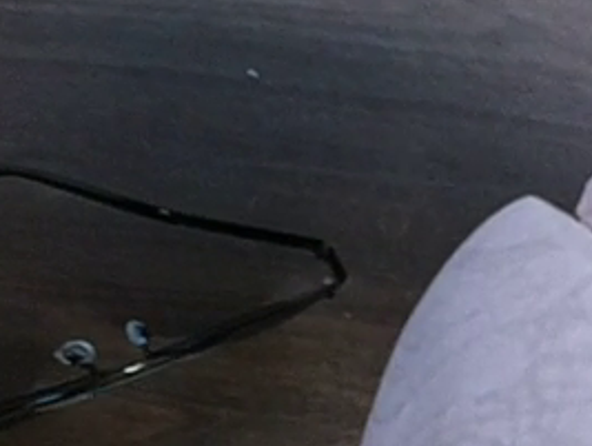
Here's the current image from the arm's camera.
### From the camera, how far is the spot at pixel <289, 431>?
Approximately 24.6 cm.

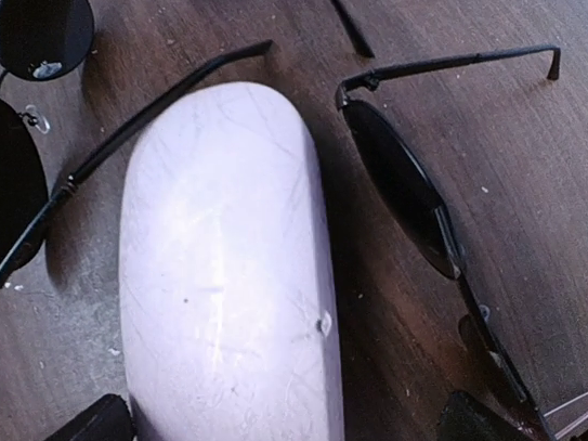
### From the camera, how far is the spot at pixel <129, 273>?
Approximately 9.7 cm.

